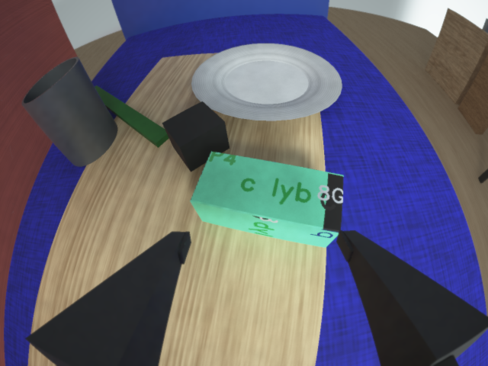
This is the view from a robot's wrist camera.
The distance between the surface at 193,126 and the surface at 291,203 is 10.2 cm.
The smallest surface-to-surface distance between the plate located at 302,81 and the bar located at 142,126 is 4.5 cm.
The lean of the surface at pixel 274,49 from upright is 76°.
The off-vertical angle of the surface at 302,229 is 0°.
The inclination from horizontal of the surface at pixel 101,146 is 90°.
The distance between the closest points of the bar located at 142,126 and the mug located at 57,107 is 0.8 cm.
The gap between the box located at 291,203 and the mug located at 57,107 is 14.1 cm.
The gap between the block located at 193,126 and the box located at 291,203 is 2.1 cm.
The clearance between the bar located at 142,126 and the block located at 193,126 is 1.4 cm.
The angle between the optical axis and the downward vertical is 32°.
